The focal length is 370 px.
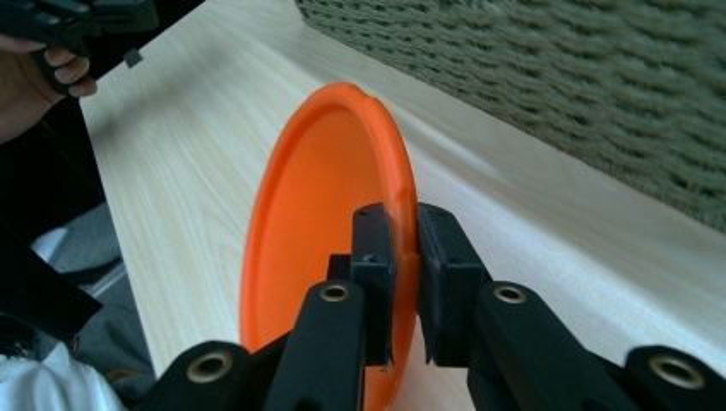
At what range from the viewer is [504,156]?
0.694ft

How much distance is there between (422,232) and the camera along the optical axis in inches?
3.60

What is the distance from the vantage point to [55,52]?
33.2 centimetres

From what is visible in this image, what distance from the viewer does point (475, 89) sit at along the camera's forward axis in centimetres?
22.4

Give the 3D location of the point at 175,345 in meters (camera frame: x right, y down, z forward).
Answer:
(-0.112, 0.084, 0.222)

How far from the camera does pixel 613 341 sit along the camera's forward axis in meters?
0.15

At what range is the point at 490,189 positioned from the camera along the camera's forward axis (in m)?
0.20

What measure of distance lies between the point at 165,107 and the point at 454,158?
32.2 centimetres

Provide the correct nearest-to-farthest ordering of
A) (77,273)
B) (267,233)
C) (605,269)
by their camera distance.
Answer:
(605,269) → (267,233) → (77,273)

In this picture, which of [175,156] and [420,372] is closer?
[420,372]

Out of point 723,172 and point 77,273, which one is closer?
point 723,172

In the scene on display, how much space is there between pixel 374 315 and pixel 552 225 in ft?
0.46

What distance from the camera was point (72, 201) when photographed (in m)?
1.31

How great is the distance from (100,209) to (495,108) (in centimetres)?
185.9

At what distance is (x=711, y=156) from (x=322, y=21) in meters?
0.30

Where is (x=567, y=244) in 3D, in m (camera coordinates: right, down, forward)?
(0.096, 0.018, 0.174)

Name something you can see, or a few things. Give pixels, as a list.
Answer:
- orange plate (326, 232)

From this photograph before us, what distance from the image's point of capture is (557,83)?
170 millimetres
